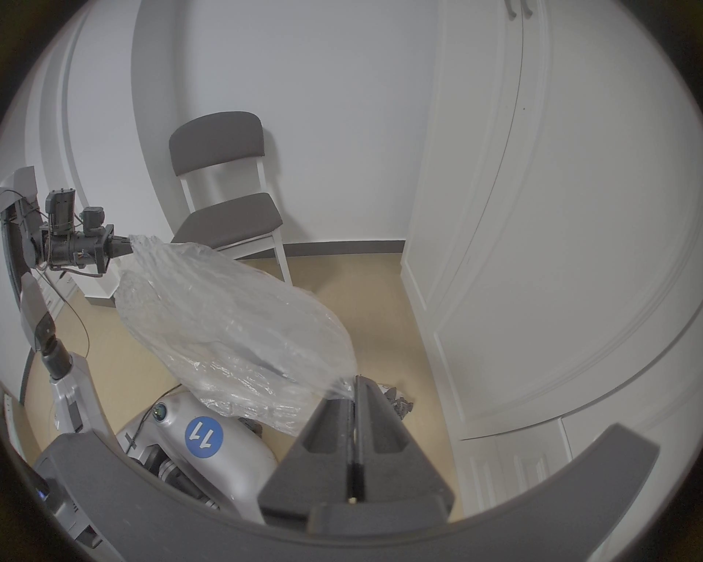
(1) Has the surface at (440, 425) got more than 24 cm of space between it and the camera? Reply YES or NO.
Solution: YES
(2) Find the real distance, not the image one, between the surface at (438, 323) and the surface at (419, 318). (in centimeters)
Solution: 18.3 cm
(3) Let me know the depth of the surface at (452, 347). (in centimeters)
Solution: 50.0 cm
